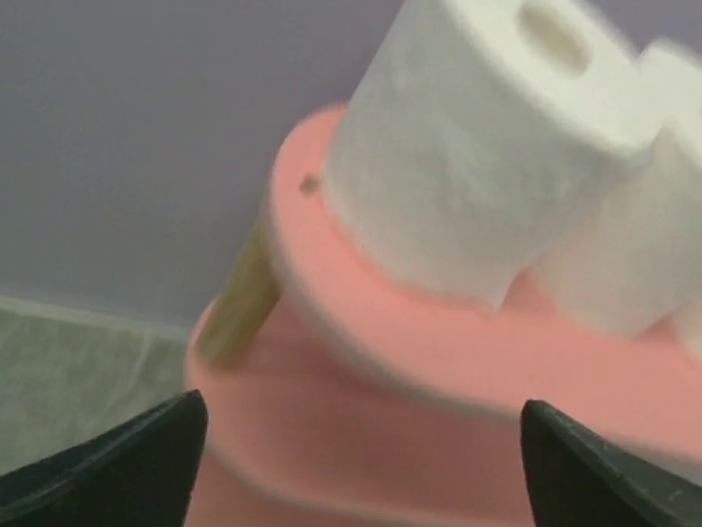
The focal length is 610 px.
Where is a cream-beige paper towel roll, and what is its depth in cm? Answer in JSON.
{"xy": [501, 104], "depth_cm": 19.9}
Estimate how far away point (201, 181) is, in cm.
44.4
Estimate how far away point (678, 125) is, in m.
0.250
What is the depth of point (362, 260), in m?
0.268
